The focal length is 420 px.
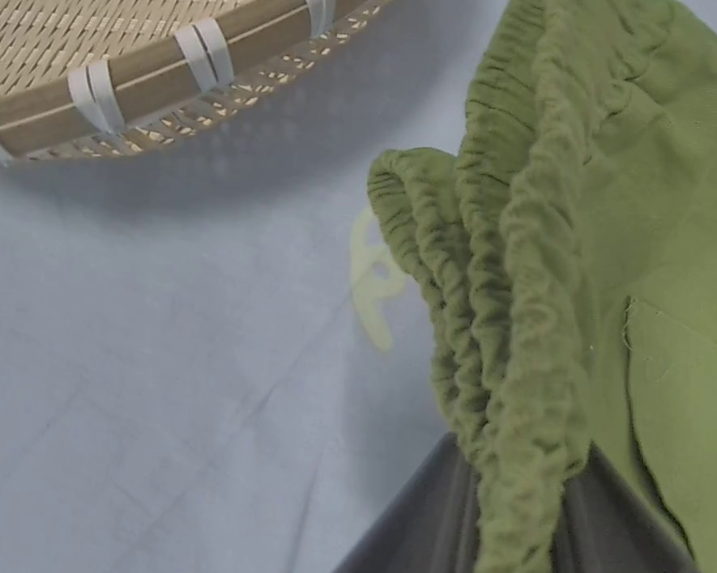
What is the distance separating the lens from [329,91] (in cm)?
16.8

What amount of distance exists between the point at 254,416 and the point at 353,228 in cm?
7.6

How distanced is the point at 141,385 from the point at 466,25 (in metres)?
0.209

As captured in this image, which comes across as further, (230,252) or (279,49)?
(230,252)

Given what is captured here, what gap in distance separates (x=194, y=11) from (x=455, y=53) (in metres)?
0.122

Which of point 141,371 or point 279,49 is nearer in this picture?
point 279,49

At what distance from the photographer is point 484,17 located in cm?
18.2

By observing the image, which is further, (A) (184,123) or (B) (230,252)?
(B) (230,252)

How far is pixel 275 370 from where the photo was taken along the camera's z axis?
0.154 m

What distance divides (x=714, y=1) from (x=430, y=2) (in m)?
0.285

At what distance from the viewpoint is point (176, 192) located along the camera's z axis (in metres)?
0.158

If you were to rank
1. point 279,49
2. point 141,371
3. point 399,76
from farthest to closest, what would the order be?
point 399,76 > point 141,371 > point 279,49

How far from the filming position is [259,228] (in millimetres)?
159

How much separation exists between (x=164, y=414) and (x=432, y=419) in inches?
3.75

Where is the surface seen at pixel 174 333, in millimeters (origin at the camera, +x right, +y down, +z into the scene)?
(-65, 17, 152)

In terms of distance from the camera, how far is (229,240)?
158mm

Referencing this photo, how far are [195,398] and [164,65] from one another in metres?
0.108

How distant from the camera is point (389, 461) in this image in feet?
0.504

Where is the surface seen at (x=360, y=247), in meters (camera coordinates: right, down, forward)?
(0.000, -0.015, 0.162)

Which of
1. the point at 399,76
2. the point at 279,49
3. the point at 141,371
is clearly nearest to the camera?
the point at 279,49

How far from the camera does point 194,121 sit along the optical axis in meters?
0.114

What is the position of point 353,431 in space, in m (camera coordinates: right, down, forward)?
(-0.003, 0.052, 0.154)

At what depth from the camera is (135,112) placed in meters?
0.088
